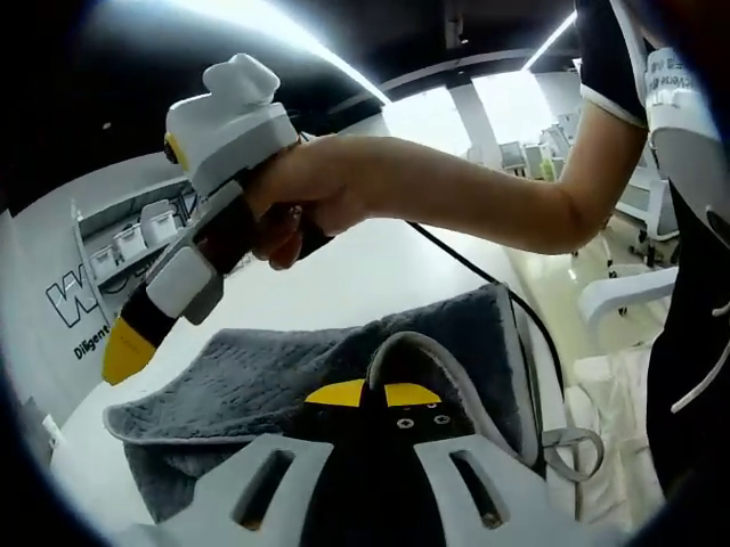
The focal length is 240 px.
distance camera to the point at (343, 181): 124 millimetres
the point at (261, 334) camera distance: 251 millimetres
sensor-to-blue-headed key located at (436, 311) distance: blue-headed key not visible
the point at (454, 103) vs the white table located at (376, 268) closest: the white table located at (376, 268)
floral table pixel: no floral table in view
